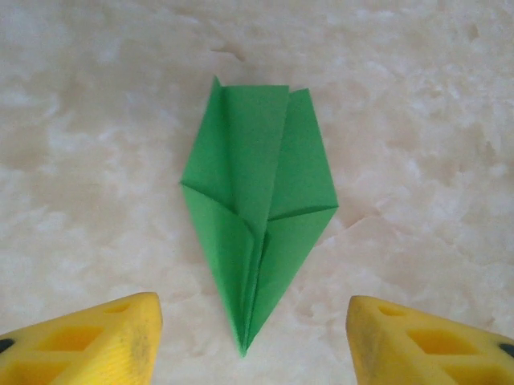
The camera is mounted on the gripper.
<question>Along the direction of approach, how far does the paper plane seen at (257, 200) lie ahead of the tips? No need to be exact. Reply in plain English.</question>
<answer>The fingertips would come level with the paper plane seen at (257, 200) after a forward move of 13 centimeters.</answer>
